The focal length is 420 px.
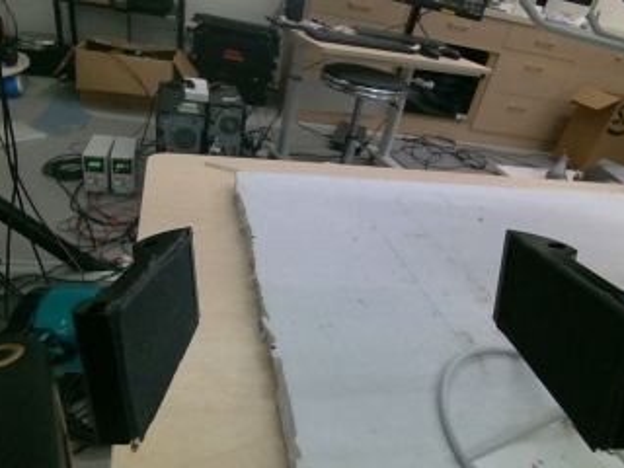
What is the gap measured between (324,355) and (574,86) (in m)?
3.44

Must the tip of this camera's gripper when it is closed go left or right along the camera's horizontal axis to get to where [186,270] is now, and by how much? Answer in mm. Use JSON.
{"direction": "left", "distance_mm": 35}

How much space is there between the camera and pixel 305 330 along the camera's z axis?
0.943 feet

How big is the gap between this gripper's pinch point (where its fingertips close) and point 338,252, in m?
0.26

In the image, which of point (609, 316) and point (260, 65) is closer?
point (609, 316)

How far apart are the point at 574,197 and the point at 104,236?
1269mm

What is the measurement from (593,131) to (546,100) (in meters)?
0.38

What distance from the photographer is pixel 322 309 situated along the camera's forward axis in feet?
1.01

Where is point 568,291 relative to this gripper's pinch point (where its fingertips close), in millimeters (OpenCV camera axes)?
(39, 4, -34)

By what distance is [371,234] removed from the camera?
0.41 meters

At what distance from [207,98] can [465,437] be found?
1.56m

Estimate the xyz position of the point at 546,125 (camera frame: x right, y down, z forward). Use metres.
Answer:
(1.717, -0.792, 3.098)

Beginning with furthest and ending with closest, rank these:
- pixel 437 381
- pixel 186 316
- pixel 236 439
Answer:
pixel 437 381
pixel 236 439
pixel 186 316

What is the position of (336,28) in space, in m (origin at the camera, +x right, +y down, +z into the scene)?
(0.101, -0.863, 1.763)

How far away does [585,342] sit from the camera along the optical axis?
74mm

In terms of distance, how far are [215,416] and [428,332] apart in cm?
16.1

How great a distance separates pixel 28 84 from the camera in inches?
94.16

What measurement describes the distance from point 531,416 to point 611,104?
3.22 meters

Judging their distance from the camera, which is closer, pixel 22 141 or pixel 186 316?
pixel 186 316

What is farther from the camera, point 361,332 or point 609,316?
point 361,332

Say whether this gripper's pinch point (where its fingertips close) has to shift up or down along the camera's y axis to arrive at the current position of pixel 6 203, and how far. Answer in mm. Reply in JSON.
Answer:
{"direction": "up", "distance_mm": 80}

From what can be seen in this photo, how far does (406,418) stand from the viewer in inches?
9.56

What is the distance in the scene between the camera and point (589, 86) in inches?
117.26

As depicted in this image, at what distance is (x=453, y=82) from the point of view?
294.2cm

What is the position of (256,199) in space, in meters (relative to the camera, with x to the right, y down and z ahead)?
(-0.057, -0.035, 0.429)

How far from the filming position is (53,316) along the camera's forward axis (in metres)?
0.07

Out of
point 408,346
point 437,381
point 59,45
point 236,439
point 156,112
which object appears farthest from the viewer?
point 59,45
